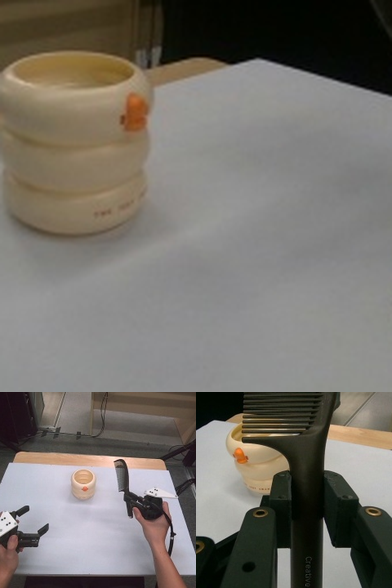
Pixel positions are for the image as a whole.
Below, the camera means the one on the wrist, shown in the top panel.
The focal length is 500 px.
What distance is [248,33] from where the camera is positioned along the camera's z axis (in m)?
1.544

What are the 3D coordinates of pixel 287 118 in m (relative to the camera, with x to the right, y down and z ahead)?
(0.091, -0.080, 0.545)

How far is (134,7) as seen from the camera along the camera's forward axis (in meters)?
1.931

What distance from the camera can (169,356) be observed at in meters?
0.250

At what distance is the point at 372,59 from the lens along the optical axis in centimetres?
134.0

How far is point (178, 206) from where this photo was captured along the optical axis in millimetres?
374

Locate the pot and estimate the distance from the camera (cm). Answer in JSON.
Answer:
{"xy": [74, 139], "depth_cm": 28.4}

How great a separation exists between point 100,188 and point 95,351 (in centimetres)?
10.5

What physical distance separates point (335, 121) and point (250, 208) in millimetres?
216

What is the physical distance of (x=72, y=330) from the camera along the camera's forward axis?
0.254 m

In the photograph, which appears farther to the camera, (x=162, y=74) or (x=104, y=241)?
(x=162, y=74)

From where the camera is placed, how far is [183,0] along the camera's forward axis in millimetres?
1572

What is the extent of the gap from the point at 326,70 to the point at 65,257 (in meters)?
1.257

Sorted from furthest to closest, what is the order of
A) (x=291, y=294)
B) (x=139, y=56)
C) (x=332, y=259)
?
(x=139, y=56)
(x=332, y=259)
(x=291, y=294)

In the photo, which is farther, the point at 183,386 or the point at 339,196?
the point at 339,196

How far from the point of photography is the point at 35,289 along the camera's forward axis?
276 mm

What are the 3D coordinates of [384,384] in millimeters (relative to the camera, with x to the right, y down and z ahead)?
(88, 90, 257)

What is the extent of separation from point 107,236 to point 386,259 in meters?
0.180
